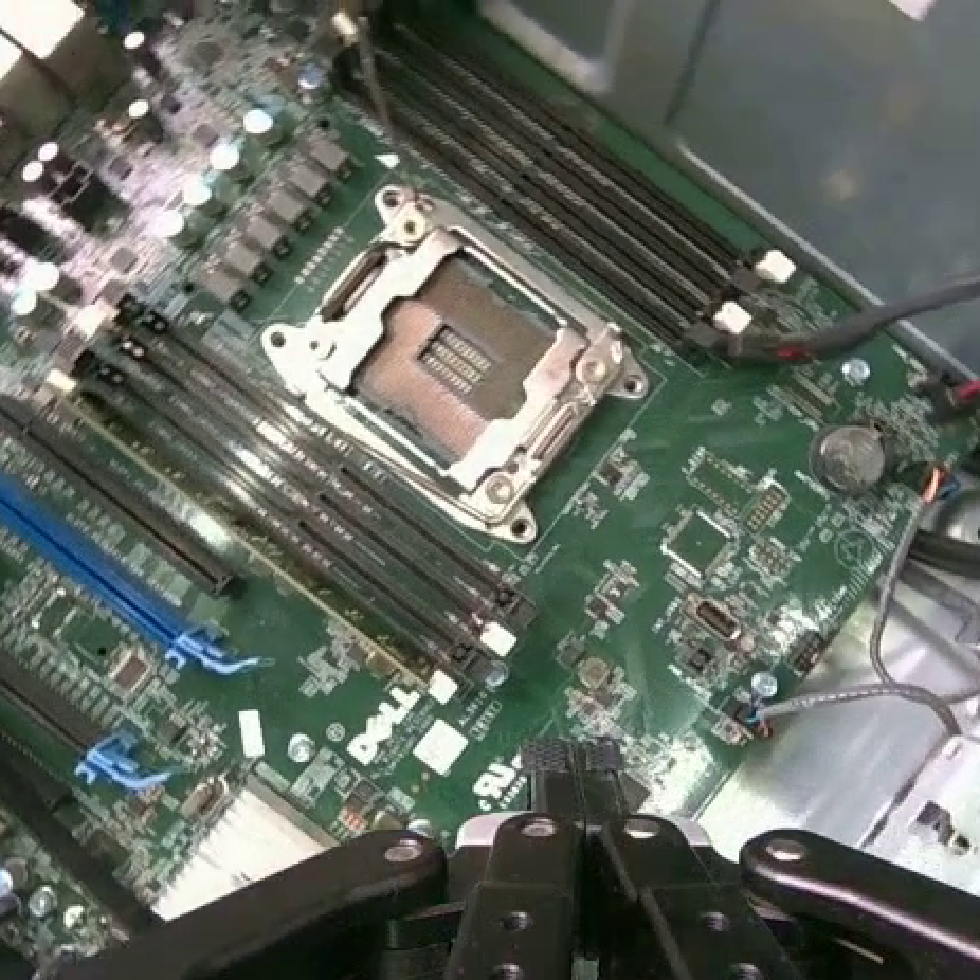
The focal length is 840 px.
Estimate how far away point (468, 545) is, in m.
0.25
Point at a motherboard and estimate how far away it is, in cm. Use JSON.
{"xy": [316, 464], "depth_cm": 25.3}
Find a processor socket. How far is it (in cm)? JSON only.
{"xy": [447, 358], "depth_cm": 25.5}
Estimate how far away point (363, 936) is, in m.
0.09
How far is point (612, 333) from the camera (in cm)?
25.4
